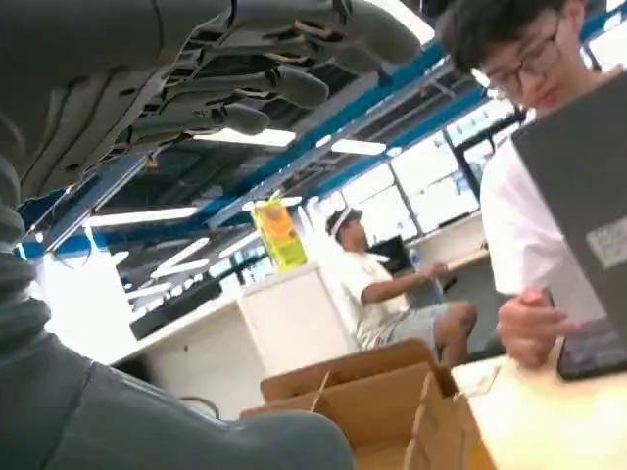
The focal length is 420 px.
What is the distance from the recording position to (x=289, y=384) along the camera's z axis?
0.390m

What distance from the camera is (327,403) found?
33.8cm

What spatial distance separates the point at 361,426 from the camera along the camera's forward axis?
322 millimetres

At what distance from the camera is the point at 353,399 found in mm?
325

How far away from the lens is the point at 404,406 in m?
0.302
